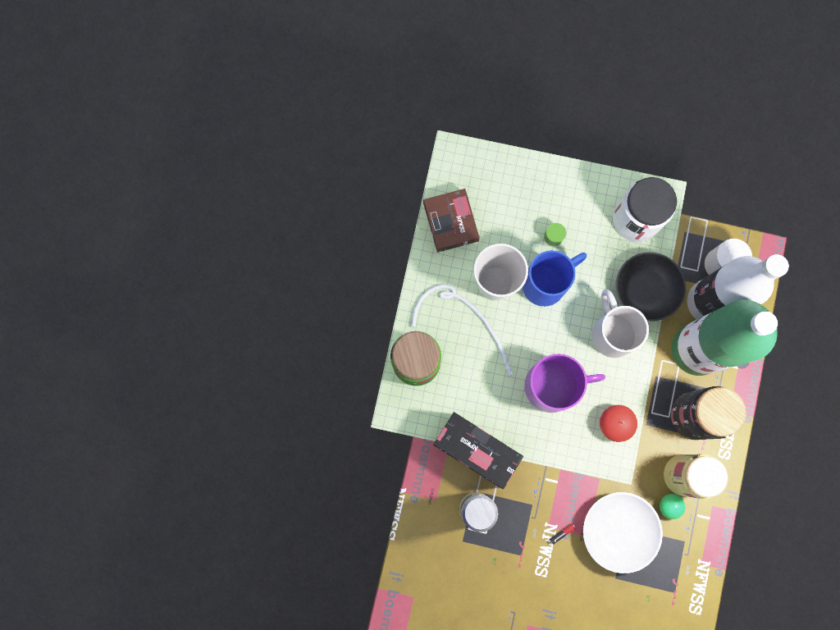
- I want to know how far the jar seen at x=696, y=476 is from the camera.
a. 4.5 feet
b. 8.7 feet
c. 16.7 feet
- a
- From this vantage point, how far off is the spot at x=285, y=97?
a. 3.5 feet
b. 7.6 feet
- b
- What's the camera's distance to the battery seen at x=562, y=533?
a. 3.0 feet
b. 4.9 feet
- b
- Of the two, the bowl seen at x=651, y=285 and the spot at x=768, y=367, which one is farther back?
a. the bowl seen at x=651, y=285
b. the spot at x=768, y=367
- b
- Estimate the real-world distance between the bowl seen at x=651, y=285 and the battery seen at x=562, y=533.
a. 0.7 feet
b. 0.2 feet
c. 1.4 feet
d. 0.3 feet
- c
- What distance separates the spot at x=395, y=362 from the camera?
a. 2.6 feet
b. 4.7 feet
- b
- What's the z-distance of the spot at x=456, y=455 from the camera?
a. 0.7 feet
b. 1.3 feet
c. 4.7 feet
d. 2.5 feet
- c
- Is it the case that the spot at x=623, y=289 lies farther from the camera than the spot at x=753, y=450?
a. Yes
b. No
- b
